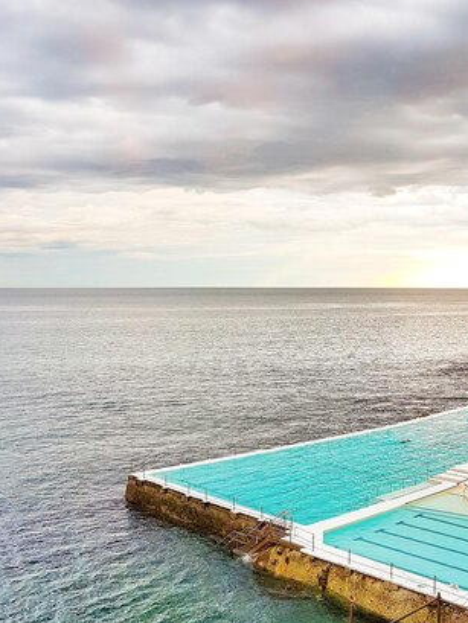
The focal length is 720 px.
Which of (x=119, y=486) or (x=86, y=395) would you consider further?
(x=86, y=395)

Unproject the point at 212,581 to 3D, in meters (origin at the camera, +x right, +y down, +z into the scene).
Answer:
(-0.76, 9.81, 25.83)

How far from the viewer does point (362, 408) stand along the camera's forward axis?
201ft

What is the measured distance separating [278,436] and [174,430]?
26.4 ft

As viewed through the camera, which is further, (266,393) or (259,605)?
(266,393)

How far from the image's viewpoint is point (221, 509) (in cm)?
3025

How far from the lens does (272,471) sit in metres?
36.4

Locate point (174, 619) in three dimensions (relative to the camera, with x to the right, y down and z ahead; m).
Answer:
(-1.92, 10.02, 23.17)

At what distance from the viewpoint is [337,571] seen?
78.2 feet

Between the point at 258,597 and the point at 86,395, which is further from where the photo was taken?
the point at 86,395

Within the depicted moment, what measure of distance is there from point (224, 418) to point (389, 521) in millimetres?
30188

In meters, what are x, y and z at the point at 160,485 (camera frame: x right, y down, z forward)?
(-3.44, 8.25, 33.96)

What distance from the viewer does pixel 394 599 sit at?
860 inches

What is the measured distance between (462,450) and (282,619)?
20.3 m

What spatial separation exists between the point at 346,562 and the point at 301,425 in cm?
3005

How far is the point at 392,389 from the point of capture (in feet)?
240

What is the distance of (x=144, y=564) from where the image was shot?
1096 inches

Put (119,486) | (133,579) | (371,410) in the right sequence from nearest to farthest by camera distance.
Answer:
(133,579)
(119,486)
(371,410)

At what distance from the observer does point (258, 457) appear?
39.4 m

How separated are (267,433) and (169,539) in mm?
21990

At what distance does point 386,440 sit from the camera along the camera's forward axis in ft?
139

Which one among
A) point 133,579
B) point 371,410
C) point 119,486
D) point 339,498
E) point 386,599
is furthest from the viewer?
point 371,410

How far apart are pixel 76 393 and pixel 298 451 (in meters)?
36.8
